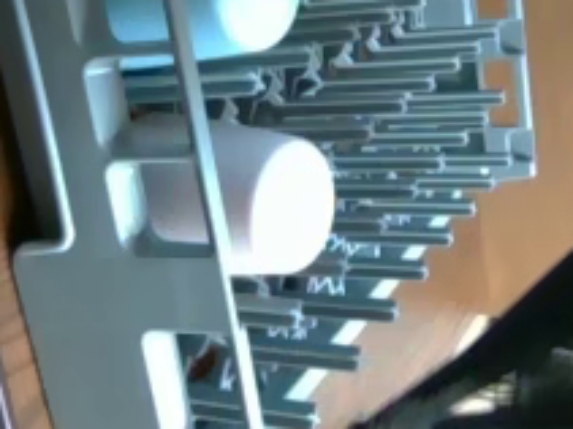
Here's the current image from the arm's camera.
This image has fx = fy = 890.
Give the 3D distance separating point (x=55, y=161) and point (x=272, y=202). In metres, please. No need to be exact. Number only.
0.09
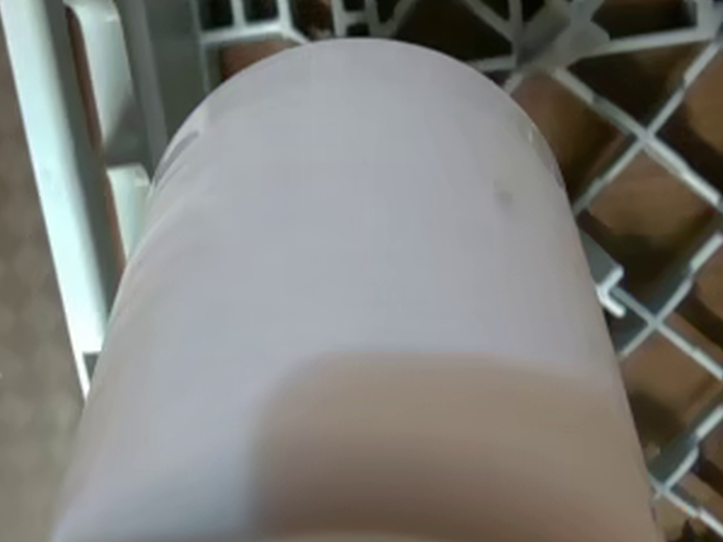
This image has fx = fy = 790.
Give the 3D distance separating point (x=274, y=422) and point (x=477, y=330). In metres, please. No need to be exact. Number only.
0.02
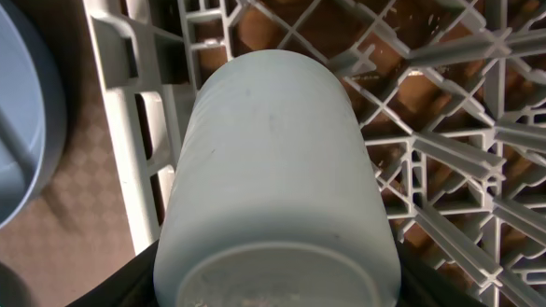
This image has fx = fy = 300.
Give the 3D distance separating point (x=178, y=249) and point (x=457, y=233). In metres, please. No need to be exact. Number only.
0.17
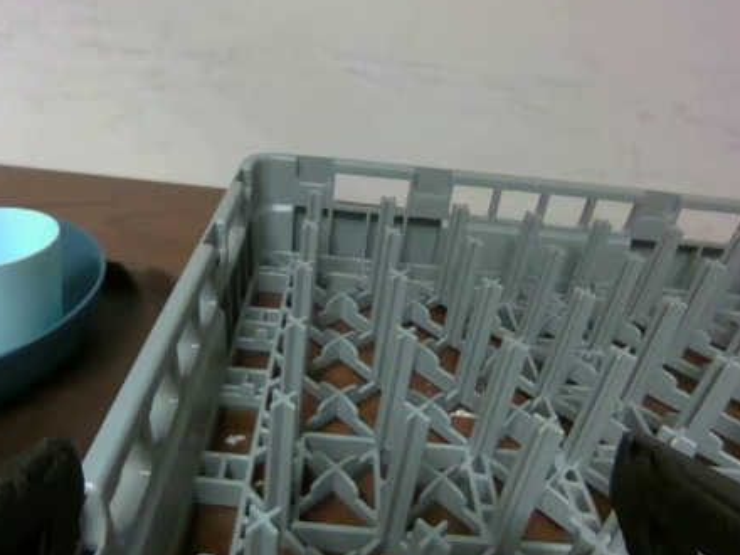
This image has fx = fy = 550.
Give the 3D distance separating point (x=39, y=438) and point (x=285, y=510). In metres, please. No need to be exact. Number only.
0.15
